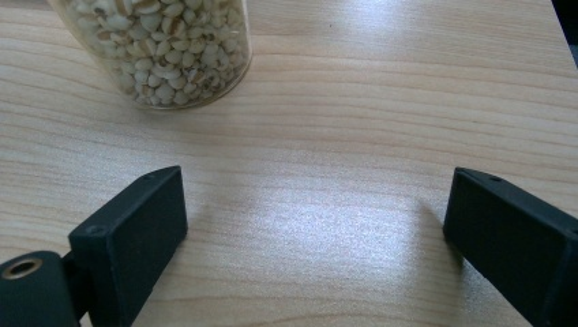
Input: Is it the spot at pixel [371, 112] or the grain jar seen at [153, 47] that's farther from the camera?
A: the grain jar seen at [153, 47] B: the spot at pixel [371, 112]
Output: B
Input: Is it the spot at pixel [345, 277] or the spot at pixel [292, 146] that's farther from the camera?
A: the spot at pixel [292, 146] B: the spot at pixel [345, 277]
Output: A
Input: What depth does the camera see the spot at pixel [337, 184] at?
A: 2.7 cm B: 10.8 cm C: 21.7 cm D: 5.4 cm
Output: B
